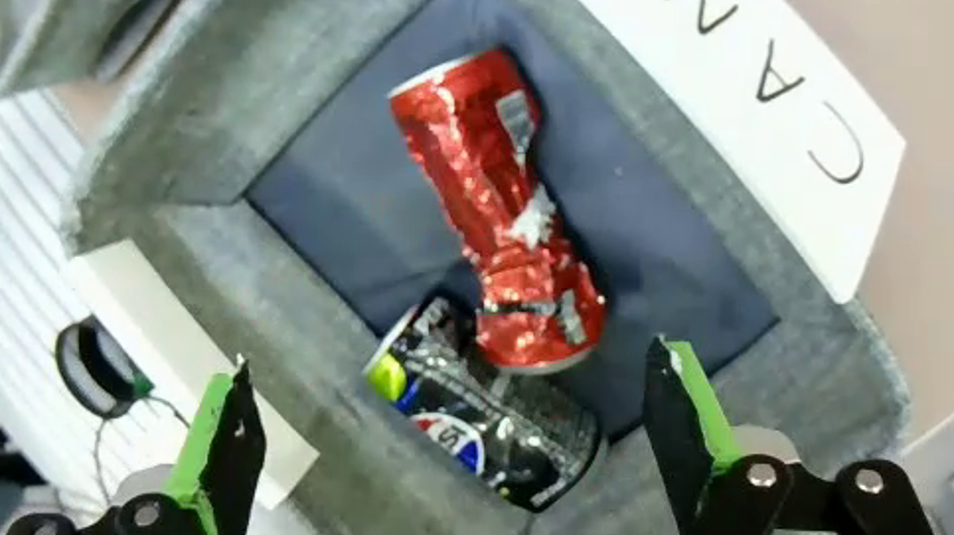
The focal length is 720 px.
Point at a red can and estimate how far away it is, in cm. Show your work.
Position in the image: (469, 115)
Opposite edges: (449, 64), (562, 368)
Apparent span = √((562 - 449)² + (368 - 64)²) = 324 px
Physical span ≈ 12.6 cm
Depth = focal length · physical span / apparent span = 720 · 12.6 / 324 = 28.0 cm
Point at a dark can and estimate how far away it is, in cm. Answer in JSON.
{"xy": [516, 431], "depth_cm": 29.6}
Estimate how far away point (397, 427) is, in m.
0.347
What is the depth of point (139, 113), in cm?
25.3
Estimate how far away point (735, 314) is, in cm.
29.9
